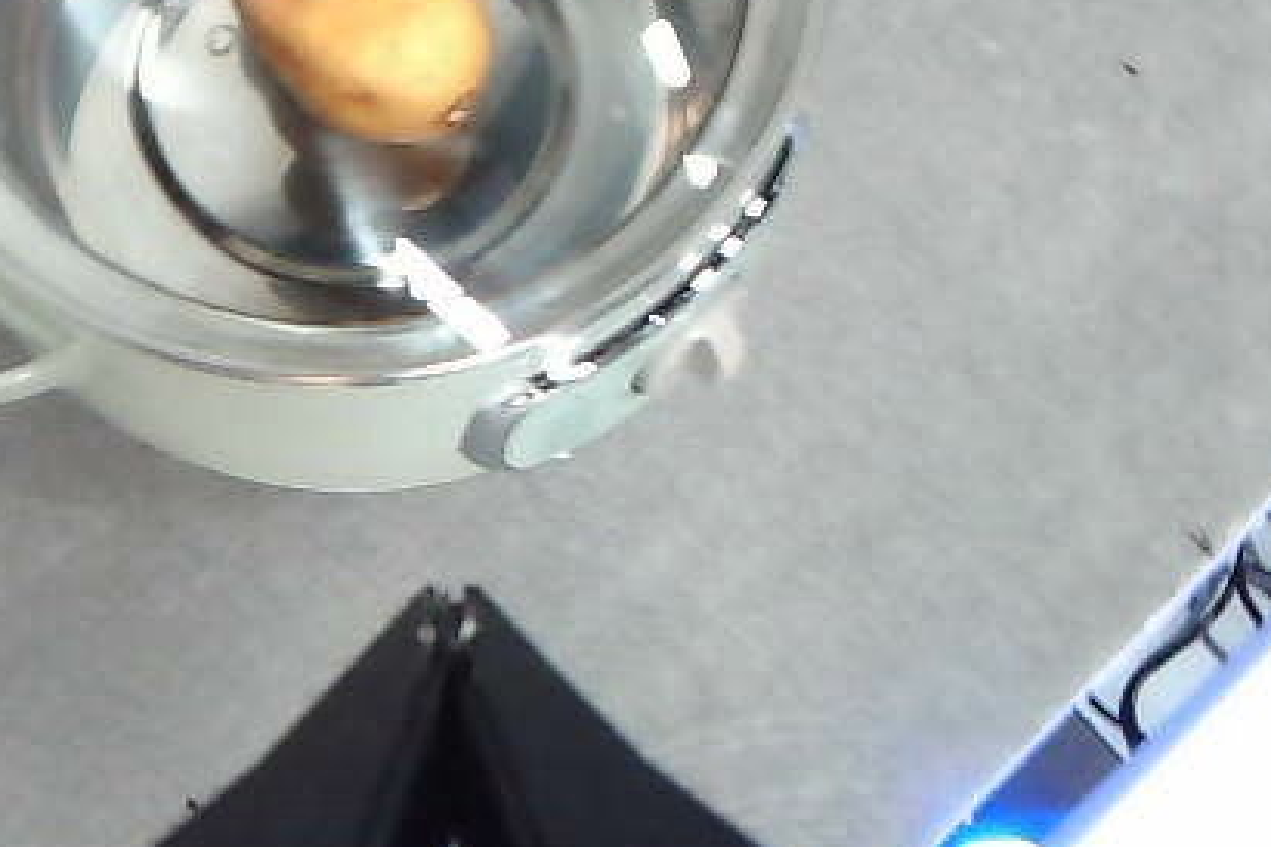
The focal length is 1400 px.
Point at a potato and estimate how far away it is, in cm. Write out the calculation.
Location: (381, 54)
Opposite edges: (251, 39), (489, 49)
Apparent size = √((489 − 251)² + (49 − 39)²) = 238 px
Real size ≈ 6.5 cm
Distance = focal length × real size ÷ apparent size = 1400 × 6.5 ÷ 238 = 38.2 cm
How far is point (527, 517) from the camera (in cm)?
44.1
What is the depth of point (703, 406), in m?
0.45
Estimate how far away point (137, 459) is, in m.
0.44
